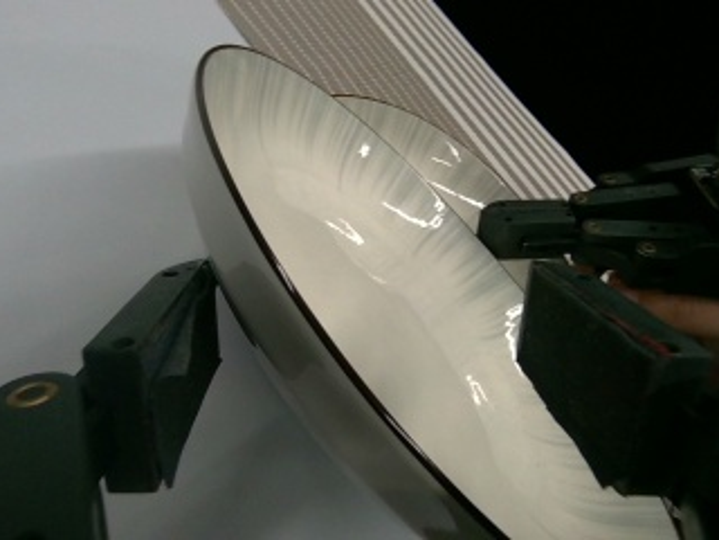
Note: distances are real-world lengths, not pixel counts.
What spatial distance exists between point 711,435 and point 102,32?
0.254 meters

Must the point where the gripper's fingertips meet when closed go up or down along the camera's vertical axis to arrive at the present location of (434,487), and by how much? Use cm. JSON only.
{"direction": "down", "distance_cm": 2.3}

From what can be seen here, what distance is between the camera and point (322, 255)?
196mm

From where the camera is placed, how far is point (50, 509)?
4.5cm

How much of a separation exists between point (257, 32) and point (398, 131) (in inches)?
4.53

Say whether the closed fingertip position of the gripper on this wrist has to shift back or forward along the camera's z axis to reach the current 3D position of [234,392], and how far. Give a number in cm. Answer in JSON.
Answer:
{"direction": "forward", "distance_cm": 4.8}

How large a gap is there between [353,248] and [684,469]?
15.2 cm

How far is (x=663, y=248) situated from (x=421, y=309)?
100 millimetres

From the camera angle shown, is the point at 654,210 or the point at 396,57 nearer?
the point at 654,210

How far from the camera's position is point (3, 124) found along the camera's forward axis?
0.161m

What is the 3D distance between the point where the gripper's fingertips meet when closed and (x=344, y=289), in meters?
0.081

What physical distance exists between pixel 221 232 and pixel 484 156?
1.054ft

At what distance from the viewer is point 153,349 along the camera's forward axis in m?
0.068

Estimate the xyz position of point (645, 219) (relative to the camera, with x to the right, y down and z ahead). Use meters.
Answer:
(0.125, -0.022, 0.223)

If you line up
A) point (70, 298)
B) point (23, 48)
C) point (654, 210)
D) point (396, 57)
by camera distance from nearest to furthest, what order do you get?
point (70, 298) < point (23, 48) < point (654, 210) < point (396, 57)

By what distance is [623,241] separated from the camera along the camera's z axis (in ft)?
0.688

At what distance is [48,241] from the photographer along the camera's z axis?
0.150 metres

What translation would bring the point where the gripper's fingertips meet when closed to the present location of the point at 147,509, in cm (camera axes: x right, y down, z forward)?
(-5.9, 5.8, 1.4)

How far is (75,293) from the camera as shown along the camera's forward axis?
5.77 inches

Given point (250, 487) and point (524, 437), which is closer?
point (250, 487)

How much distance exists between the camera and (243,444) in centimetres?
15.4

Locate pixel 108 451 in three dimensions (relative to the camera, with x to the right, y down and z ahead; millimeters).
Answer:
(-35, 26, 66)

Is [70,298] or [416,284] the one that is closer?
[70,298]

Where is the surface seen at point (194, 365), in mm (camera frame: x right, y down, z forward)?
(-29, 17, 84)

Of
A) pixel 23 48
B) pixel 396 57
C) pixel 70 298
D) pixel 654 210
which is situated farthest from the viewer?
pixel 396 57

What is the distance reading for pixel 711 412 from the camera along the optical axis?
69 mm

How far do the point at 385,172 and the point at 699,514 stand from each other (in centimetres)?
18.4
